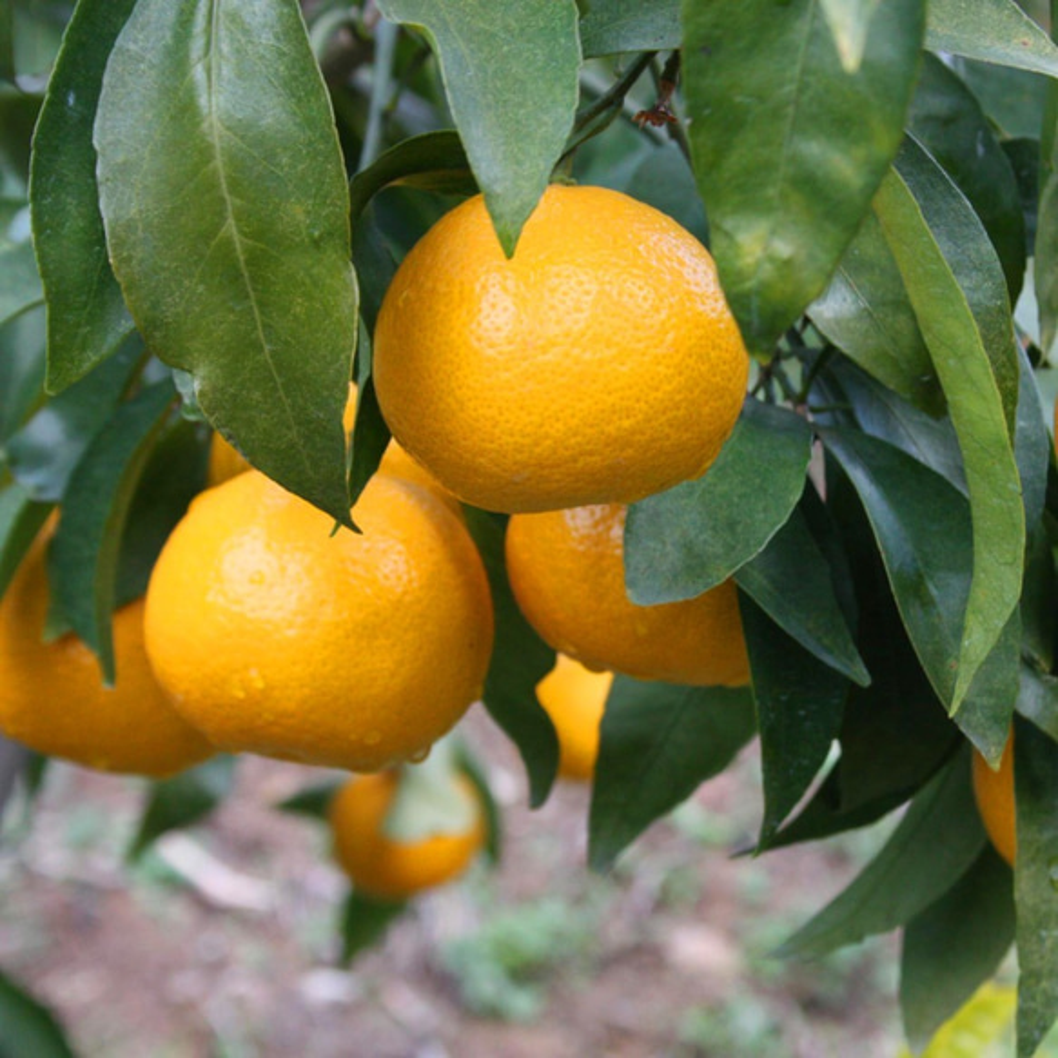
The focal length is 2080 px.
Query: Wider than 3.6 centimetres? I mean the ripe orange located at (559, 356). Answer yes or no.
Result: yes
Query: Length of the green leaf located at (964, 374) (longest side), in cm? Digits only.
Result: 10
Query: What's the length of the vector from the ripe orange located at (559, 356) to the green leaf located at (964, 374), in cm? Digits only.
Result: 7
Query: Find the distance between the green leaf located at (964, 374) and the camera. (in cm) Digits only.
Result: 37
